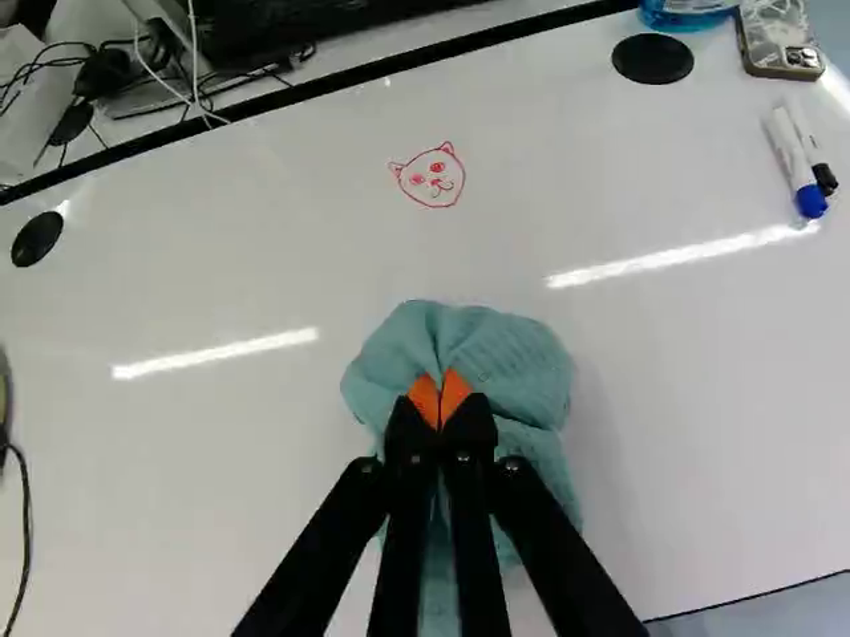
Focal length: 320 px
> With the gripper opened to 90 mm, will the red cat drawing at [430, 174] fit between the fingers? Answer in JSON.
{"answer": true}
> Estimate depth: the red cat drawing at [430, 174]. I need it in millimeters. Answer in JSON.
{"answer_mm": 354}
